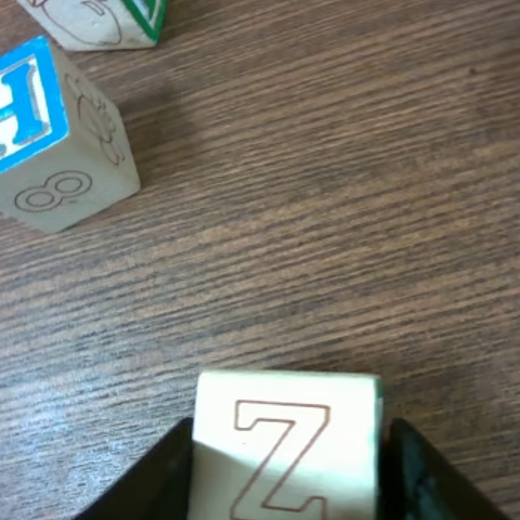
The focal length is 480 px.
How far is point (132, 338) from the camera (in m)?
0.121
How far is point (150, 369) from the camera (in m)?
0.118
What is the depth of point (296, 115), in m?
0.127
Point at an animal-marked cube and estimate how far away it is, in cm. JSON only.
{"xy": [37, 140], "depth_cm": 10.5}
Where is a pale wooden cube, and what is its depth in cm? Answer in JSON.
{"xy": [288, 424], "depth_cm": 8.1}
